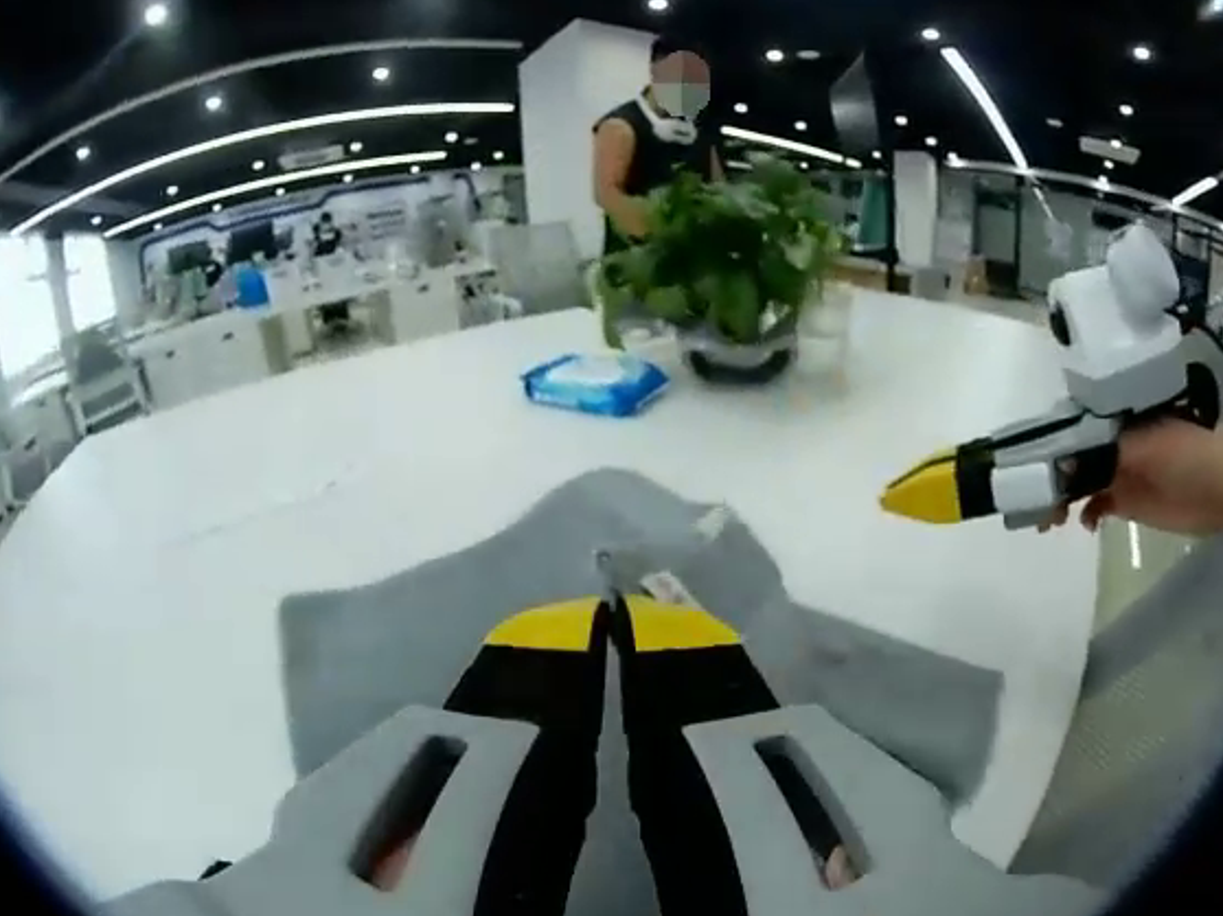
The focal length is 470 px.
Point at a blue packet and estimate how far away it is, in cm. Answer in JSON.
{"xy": [614, 384], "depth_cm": 56.6}
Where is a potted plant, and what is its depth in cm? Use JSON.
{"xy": [730, 264], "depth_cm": 53.7}
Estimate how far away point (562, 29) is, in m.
2.960
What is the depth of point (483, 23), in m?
2.722
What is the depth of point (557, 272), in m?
2.468
